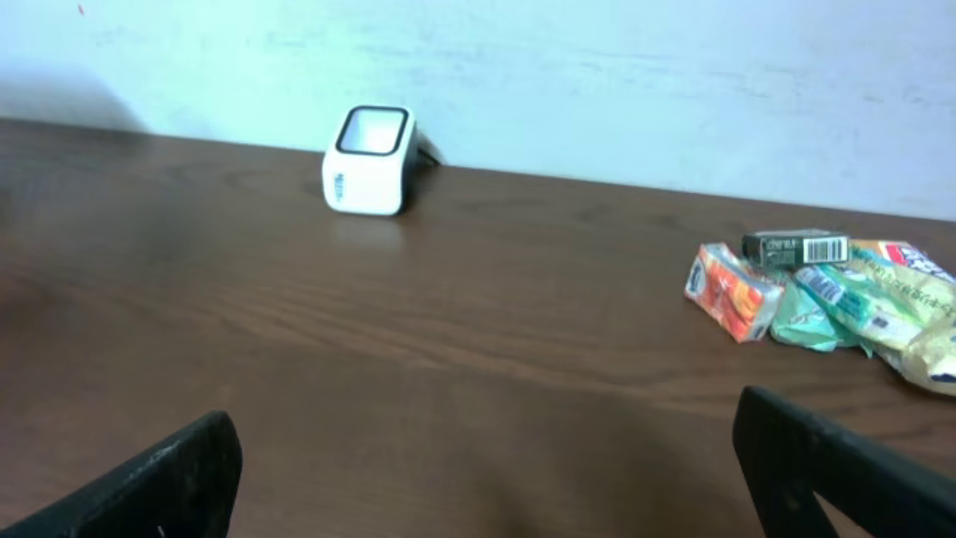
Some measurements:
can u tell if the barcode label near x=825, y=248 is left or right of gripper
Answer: Relative to the gripper, the barcode label near x=825, y=248 is on the right.
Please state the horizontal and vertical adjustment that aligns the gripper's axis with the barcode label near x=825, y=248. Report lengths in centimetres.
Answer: The alignment correction needed for the barcode label near x=825, y=248 in gripper coordinates is 27.6 cm right and 7.3 cm down.
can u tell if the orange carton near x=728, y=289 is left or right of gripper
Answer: Relative to the gripper, the orange carton near x=728, y=289 is on the right.
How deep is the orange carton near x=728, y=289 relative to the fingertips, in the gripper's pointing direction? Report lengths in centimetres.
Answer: The approach depth from the fingertips to the orange carton near x=728, y=289 is about 27.1 cm.
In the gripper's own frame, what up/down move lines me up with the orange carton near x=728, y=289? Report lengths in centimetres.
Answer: The up/down offset of the orange carton near x=728, y=289 from the tool axis, in the gripper's own frame, is 10.4 cm down.
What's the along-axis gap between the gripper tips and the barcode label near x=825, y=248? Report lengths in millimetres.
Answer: Ignoring sideways offset, the barcode label near x=825, y=248 is ahead of the fingertips along the approach axis by 281 mm.
